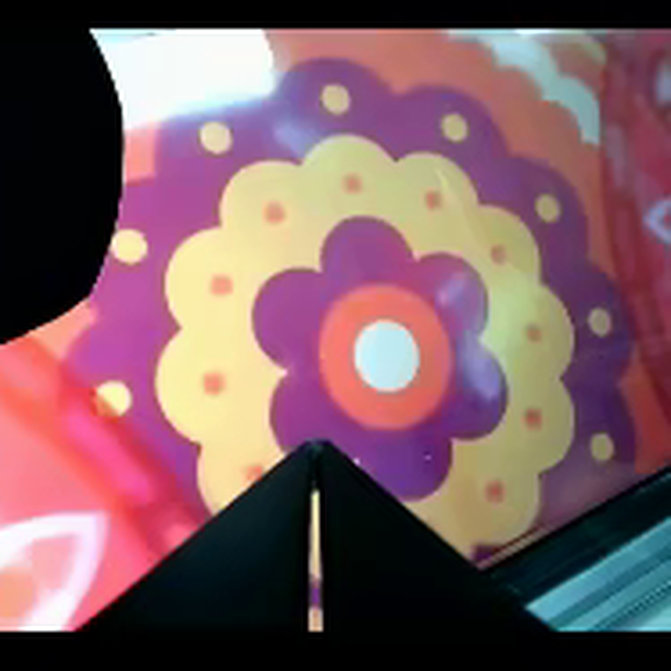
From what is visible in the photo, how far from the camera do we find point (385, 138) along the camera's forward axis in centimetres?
47.7

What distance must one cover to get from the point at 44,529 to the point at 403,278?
0.731 feet

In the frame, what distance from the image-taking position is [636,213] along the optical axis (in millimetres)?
545

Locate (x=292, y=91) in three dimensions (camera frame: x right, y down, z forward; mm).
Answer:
(-23, -129, 457)

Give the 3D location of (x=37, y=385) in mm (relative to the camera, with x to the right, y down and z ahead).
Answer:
(-134, 23, 382)

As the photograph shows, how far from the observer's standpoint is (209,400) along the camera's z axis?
16.29 inches

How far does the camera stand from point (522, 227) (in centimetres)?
50.7

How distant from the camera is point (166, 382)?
0.406m

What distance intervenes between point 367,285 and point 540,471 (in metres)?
0.145

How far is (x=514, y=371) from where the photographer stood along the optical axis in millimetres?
491

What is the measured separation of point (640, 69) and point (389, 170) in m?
0.204

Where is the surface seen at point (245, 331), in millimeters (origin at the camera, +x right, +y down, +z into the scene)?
(-44, -2, 426)

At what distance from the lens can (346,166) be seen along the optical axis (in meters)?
0.463

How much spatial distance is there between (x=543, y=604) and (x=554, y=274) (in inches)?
7.38

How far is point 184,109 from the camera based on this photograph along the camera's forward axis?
430 mm

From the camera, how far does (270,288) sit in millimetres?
435

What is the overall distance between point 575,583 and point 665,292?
0.189 m

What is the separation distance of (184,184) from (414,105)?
145 mm
